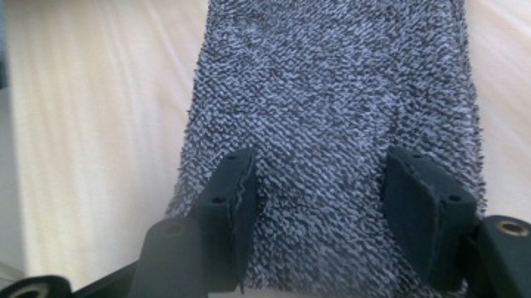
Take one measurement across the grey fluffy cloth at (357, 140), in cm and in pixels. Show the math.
Actual size ≈ 10.0 cm
Endpoints: (185, 140), (478, 140)
Size in the image = 478 - 185 = 293 px
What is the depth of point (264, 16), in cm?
15.3
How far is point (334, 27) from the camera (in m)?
0.141
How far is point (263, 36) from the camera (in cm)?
14.5
